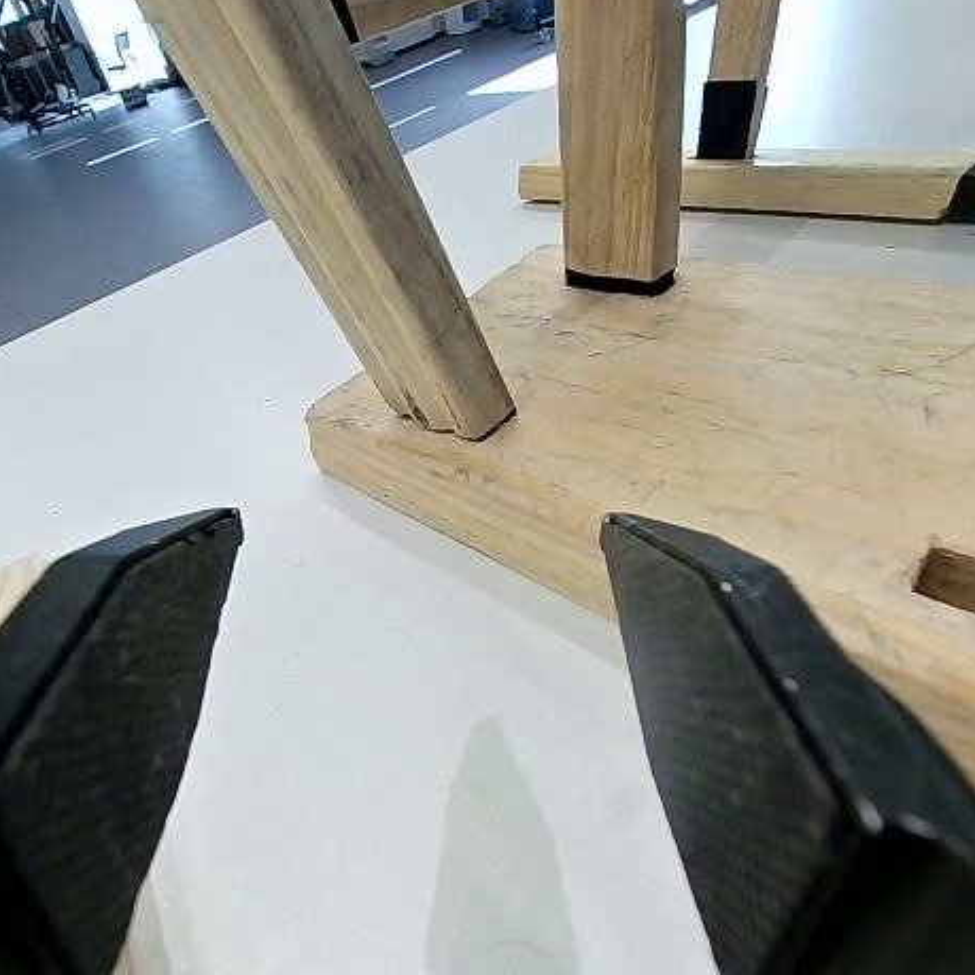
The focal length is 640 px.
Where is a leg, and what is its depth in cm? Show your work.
Pixel: (621, 71)
Edge pixels: (561, 124), (680, 124)
Size in the image = 680 - 561 = 119 px
Actual size: about 3.8 cm
Distance = focal length * actual size / size in the image = 640 * 3.8 / 119 = 20.4 cm
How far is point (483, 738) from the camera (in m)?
0.141
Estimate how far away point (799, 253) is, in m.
0.272
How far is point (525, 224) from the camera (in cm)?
36.5
